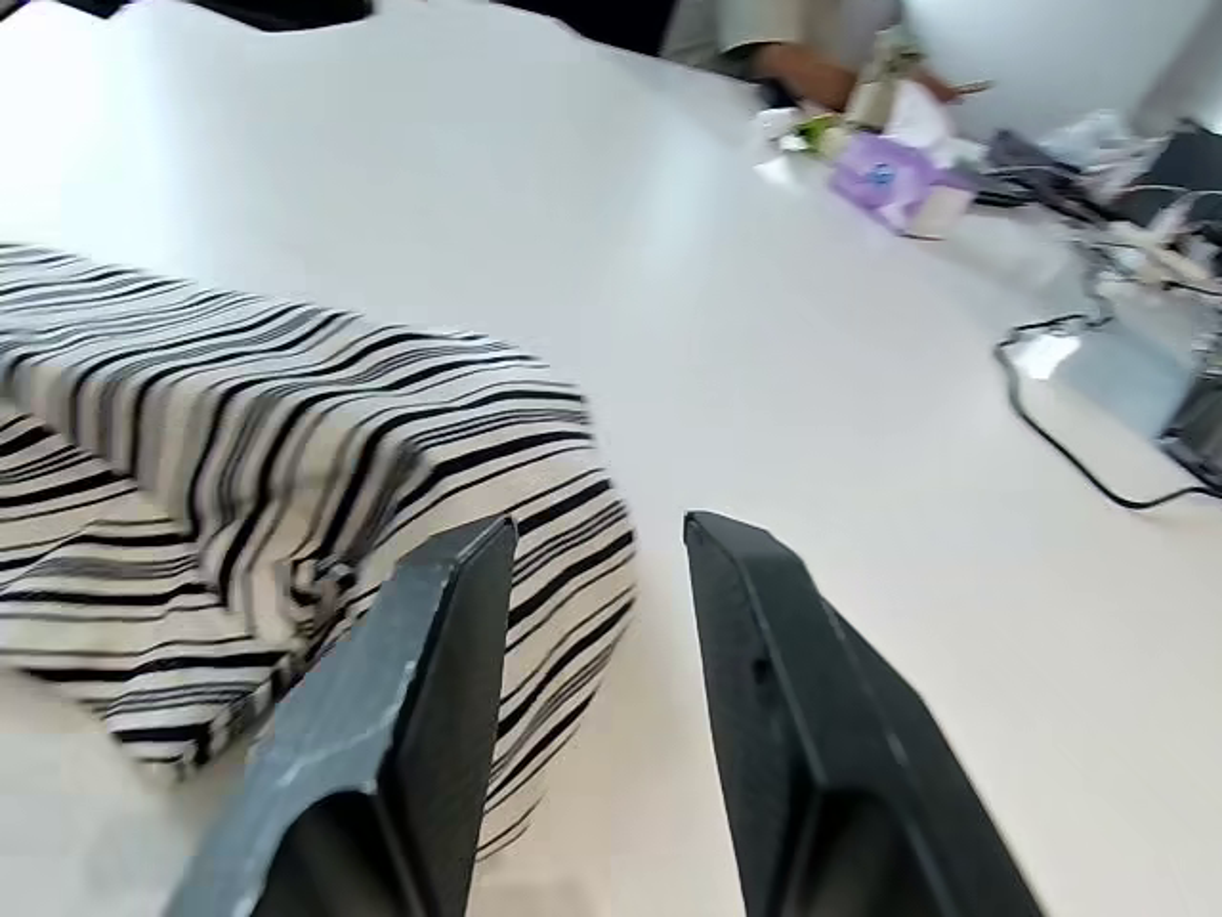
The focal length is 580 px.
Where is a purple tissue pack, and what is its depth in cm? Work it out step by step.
Position in the image: (913, 195)
Edges: (842, 155), (957, 219)
Apparent size = sqrt((957 - 842)**2 + (219 - 155)**2) = 132 px
True size ~ 15.1 cm
Depth = focal length * true size / apparent size = 580 * 15.1 / 132 = 66.3 cm
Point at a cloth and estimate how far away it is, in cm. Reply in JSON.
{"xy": [226, 463], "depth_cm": 15.8}
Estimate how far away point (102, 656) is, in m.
0.148
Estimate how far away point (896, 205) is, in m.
0.649
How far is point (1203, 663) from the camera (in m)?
0.309
